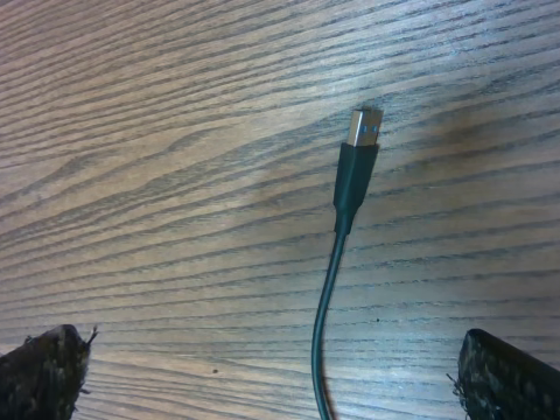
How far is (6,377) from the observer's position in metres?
0.066

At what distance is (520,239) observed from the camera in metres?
0.138

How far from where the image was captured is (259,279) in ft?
0.596

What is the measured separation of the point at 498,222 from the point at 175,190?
0.140 m

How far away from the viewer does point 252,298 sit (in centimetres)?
18.6

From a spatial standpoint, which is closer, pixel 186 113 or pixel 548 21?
pixel 548 21

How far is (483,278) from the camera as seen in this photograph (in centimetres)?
14.6

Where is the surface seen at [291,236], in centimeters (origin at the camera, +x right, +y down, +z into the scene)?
(0.5, 1.2, 17.0)

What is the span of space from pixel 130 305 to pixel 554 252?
0.675ft

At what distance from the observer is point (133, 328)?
0.221 metres

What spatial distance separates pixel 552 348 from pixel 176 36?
198 mm

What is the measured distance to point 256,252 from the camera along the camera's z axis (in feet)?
0.585

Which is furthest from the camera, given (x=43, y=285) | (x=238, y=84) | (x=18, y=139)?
(x=43, y=285)

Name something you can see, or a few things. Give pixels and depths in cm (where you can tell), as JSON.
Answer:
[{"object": "metallic plug", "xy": [365, 123], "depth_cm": 13.5}, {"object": "cable", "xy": [328, 291]}]

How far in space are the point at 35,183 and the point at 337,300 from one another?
0.598ft

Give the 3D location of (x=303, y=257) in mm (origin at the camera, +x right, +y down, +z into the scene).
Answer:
(11, 21, 170)

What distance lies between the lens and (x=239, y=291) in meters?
0.188

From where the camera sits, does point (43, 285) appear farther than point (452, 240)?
Yes
